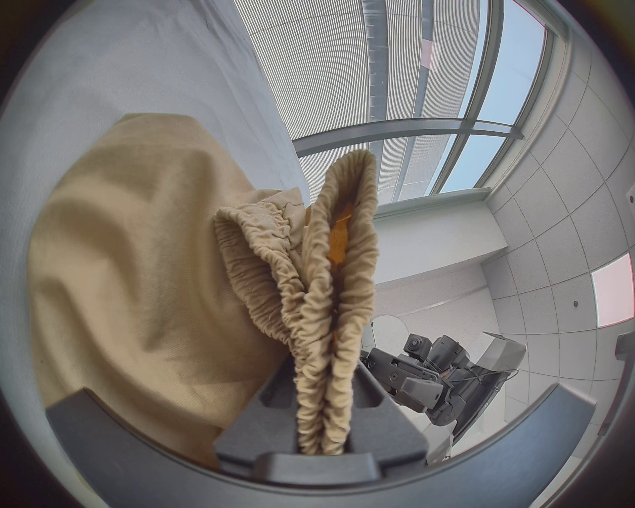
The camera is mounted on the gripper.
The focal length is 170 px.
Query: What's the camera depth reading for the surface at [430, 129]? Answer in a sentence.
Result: Judging by eye, the surface at [430, 129] is 103 cm from the camera.
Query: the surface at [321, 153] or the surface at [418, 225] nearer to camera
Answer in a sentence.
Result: Of the two, the surface at [321, 153] and the surface at [418, 225], the one nearest the camera is the surface at [321, 153].
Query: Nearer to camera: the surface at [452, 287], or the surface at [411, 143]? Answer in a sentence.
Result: Of the two, the surface at [452, 287] and the surface at [411, 143], the one nearest the camera is the surface at [411, 143].
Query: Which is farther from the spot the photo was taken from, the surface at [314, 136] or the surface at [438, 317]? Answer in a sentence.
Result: In terms of distance to the camera, between the surface at [314, 136] and the surface at [438, 317] the larger belongs to the surface at [438, 317].
